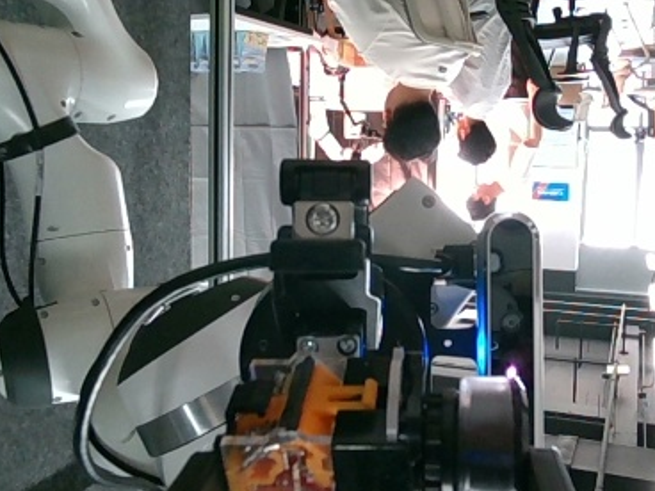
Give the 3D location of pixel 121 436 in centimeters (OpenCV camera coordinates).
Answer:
(-11.1, 10.4, 39.9)

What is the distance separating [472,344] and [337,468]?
14.5 cm

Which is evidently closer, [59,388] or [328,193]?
[328,193]

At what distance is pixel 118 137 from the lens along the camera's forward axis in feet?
4.550

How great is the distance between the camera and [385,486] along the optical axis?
0.146 m

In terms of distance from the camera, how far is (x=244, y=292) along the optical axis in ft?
1.215

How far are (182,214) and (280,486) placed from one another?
4.878 feet

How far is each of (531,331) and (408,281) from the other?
0.054m

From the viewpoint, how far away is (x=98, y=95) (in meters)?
0.851

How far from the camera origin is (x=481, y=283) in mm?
265

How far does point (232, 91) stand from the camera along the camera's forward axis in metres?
1.577

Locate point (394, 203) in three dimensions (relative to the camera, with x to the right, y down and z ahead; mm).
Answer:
(30, -19, 304)

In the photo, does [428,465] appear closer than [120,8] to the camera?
Yes

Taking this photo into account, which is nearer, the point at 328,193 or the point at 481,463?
the point at 481,463

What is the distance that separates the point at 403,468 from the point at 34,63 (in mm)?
757

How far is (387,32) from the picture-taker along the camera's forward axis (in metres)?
1.878

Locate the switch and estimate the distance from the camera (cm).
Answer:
[291,479], 15.0 cm

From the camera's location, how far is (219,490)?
15.7 cm
